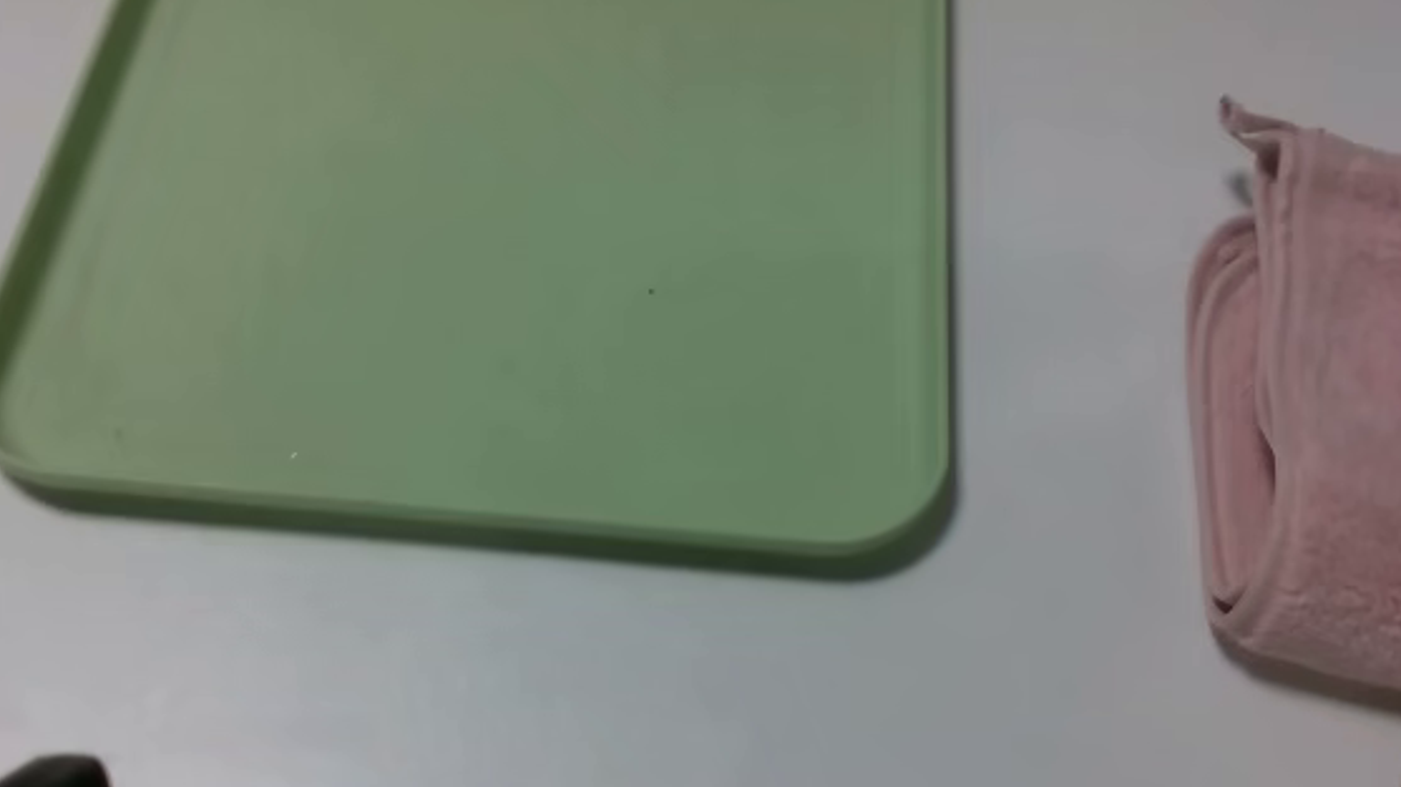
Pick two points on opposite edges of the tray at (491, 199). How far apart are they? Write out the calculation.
Actual span ~ 26.2 cm
Opposite edges: (28, 213), (946, 213)
Span in the image = 946 - 28 = 918 px
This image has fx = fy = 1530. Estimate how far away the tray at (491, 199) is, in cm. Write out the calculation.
Distance = focal length * actual span / span in the image = 1530 * 26.2 / 918 = 43.7 cm
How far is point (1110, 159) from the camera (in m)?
0.468
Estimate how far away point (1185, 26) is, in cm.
50.2
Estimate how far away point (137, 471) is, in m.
0.393
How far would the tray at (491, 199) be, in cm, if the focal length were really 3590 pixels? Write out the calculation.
Distance = focal length * actual span / span in the image = 3590 * 26.2 / 918 = 102.5 cm
